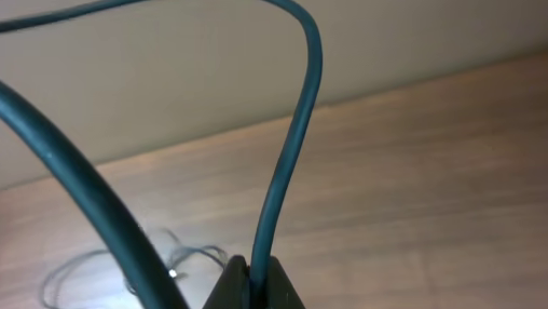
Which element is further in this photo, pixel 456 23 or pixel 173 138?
pixel 173 138

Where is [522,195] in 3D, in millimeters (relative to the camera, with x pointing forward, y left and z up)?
(498, -341, -55)

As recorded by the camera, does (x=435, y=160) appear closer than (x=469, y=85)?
Yes

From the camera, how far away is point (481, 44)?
59.2cm

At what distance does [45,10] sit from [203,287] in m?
0.458

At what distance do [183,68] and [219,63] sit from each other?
0.059 metres

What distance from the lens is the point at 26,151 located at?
693 millimetres

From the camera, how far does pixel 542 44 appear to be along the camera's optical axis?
604 millimetres

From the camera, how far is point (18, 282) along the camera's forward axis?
644 mm

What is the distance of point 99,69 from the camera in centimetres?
54.2

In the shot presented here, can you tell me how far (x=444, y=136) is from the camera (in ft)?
1.873

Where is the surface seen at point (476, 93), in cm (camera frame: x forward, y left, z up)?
(59.6, -33.7, 10.2)

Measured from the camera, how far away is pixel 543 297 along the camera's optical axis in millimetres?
435

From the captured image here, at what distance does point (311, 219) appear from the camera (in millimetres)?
558

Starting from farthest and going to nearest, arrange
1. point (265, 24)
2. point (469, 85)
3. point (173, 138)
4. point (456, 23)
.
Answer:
point (173, 138) → point (469, 85) → point (456, 23) → point (265, 24)

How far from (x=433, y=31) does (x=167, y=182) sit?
532 millimetres

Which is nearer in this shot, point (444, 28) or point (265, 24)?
point (265, 24)

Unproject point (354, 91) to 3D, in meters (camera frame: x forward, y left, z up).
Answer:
(0.651, -0.147, 0.117)

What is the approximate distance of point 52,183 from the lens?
2.488 ft

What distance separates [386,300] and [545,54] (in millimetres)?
489

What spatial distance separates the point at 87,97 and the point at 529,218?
69.5 cm

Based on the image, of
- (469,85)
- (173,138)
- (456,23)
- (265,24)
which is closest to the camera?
(265,24)

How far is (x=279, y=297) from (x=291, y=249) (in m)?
0.488
